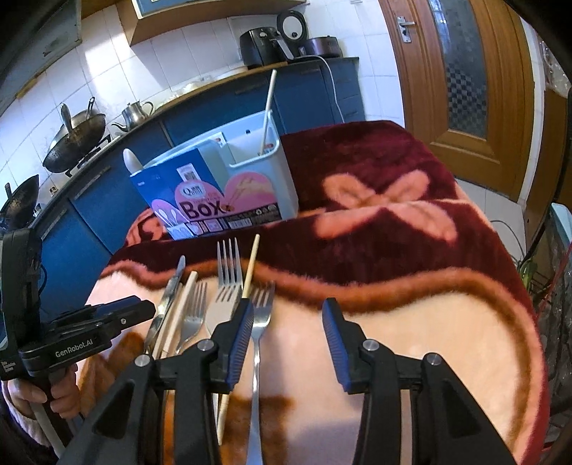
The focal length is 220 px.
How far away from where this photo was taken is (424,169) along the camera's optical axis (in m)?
0.234

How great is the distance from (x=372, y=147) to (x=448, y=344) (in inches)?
11.94

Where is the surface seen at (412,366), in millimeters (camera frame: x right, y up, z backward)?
(49, -47, -67)

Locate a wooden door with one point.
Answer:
[461, 89]

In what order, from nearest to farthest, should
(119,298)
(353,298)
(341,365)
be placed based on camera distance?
(341,365)
(353,298)
(119,298)

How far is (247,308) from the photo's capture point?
108 mm

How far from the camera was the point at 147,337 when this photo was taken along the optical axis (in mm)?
171

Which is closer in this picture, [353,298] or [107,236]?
[353,298]

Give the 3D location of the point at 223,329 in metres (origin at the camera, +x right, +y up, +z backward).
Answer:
(-0.028, -0.036, -0.090)

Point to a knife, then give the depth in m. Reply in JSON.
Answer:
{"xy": [171, 297], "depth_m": 0.199}

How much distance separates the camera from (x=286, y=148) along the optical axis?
397 mm

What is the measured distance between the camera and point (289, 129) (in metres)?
0.889

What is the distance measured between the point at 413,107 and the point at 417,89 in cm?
12.8

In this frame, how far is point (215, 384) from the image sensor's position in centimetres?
6.5

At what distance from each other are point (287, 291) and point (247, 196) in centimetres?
10.8

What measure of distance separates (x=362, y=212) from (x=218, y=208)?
0.152 meters

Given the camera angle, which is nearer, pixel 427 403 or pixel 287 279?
pixel 427 403

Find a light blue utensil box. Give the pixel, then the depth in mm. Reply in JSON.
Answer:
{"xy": [222, 200], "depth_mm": 219}

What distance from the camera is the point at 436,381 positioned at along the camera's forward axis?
0.172 ft

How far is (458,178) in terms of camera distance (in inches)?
40.81
